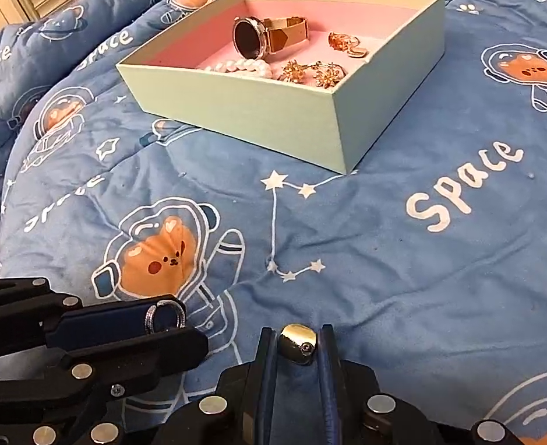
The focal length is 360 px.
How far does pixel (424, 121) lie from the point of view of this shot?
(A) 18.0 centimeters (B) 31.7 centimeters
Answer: A
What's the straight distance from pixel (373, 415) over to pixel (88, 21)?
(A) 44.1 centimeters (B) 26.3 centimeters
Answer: A
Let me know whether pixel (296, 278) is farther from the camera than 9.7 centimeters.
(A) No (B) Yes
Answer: B
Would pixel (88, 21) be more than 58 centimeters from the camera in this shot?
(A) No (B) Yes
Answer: A
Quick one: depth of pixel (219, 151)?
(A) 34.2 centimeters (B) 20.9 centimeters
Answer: B
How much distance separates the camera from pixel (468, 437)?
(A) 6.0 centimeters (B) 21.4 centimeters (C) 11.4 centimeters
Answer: A
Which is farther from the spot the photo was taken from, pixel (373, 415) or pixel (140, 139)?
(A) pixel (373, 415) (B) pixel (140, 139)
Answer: B
